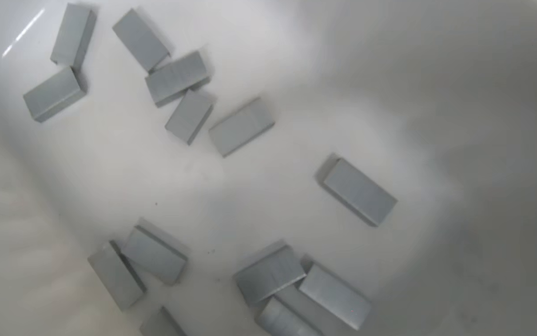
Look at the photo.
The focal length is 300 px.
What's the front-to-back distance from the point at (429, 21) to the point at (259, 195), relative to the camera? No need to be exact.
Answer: Behind the point at (429, 21), at a greater camera distance, sits the point at (259, 195), by 2 centimetres.
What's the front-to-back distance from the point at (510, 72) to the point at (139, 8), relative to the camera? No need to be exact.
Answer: Behind the point at (510, 72), at a greater camera distance, sits the point at (139, 8), by 3 centimetres.
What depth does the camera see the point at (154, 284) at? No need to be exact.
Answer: The point at (154, 284) sits 12 centimetres from the camera.
